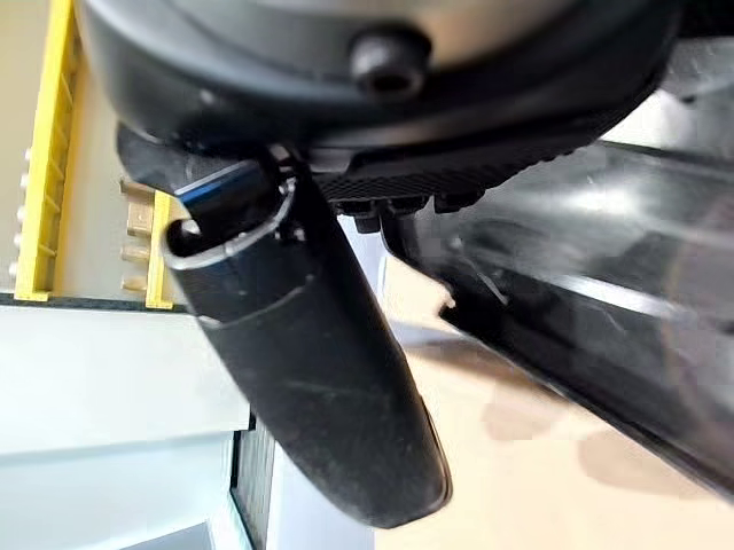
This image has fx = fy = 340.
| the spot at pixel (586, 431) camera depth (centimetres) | 17 |
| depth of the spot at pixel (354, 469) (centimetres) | 8 |
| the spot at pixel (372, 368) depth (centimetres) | 7 |
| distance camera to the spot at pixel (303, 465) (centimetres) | 8 |
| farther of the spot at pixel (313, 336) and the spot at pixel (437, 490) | spot at pixel (437, 490) |
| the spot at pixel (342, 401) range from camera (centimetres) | 7 |
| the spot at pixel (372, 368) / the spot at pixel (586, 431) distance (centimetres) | 15 |
